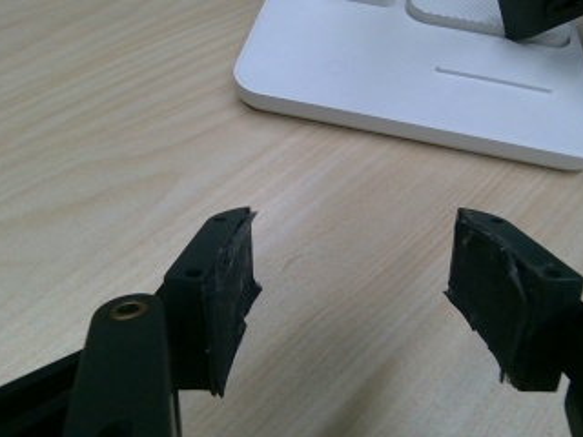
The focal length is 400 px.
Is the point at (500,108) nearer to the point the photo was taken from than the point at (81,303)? No.
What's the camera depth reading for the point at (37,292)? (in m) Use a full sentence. From where the picture was taken, the point at (37,292) is about 0.132 metres away.
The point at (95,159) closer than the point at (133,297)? No.
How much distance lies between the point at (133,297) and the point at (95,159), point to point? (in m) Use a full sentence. Going straight from the point at (133,297) to the point at (95,159) covers 0.112 metres.
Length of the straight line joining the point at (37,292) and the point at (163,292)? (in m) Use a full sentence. Between the point at (37,292) and the point at (163,292), the distance is 0.085 metres.
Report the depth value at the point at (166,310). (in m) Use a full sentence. The z-distance from the camera to the point at (166,310) is 0.070 metres.
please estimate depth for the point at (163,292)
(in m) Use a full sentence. From where the picture was taken, the point at (163,292) is about 0.071 metres away.
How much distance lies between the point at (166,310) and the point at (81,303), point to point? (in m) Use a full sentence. The actual distance between the point at (166,310) and the point at (81,303) is close to 0.075 metres.
